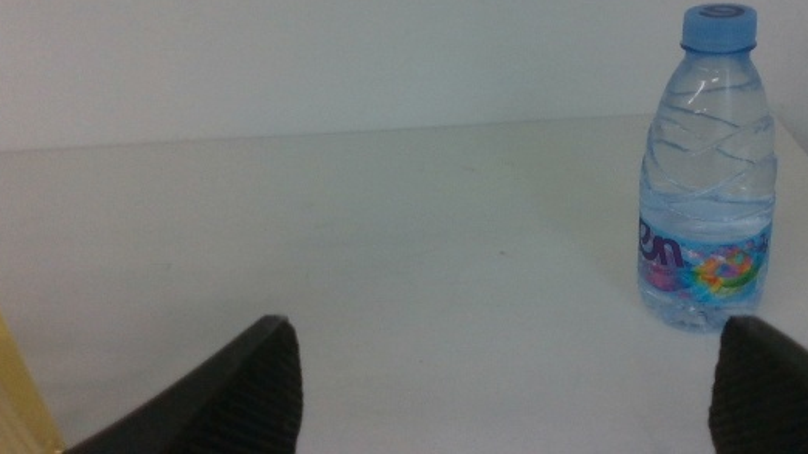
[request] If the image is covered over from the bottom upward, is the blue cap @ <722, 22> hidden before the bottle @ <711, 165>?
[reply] no
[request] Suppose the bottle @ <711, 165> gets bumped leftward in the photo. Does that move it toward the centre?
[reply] yes
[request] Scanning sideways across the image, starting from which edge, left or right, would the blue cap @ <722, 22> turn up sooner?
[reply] right
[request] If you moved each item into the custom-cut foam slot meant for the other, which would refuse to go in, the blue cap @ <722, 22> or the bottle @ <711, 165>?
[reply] the bottle
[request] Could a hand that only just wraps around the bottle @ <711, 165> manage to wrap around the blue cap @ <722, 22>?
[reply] yes
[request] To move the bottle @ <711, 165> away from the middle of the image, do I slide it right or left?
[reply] right
